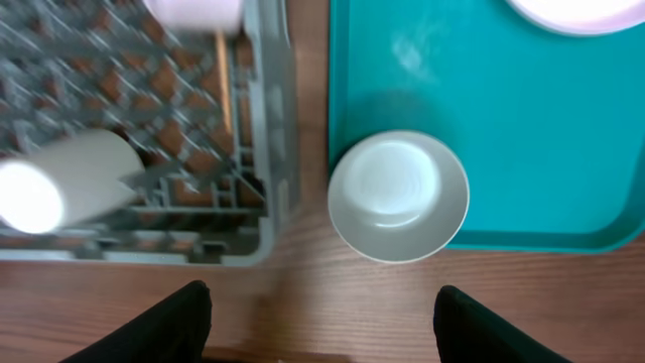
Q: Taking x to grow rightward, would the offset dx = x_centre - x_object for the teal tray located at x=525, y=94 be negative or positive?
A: Negative
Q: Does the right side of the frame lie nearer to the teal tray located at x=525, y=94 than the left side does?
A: Yes
